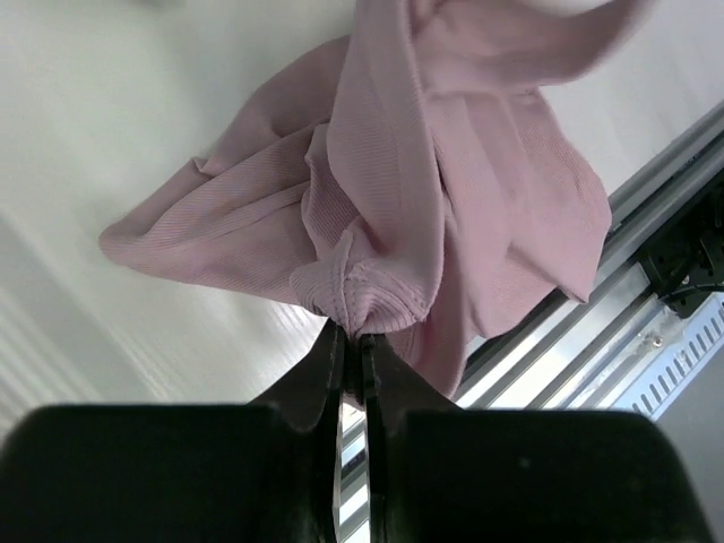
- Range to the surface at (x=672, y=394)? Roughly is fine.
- 35 centimeters.
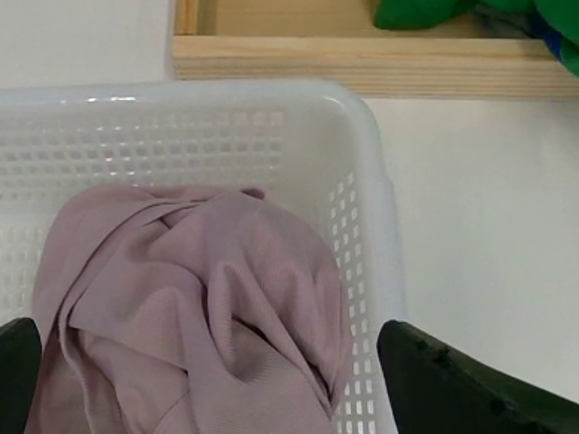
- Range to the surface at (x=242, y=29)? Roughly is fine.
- 46 centimeters.
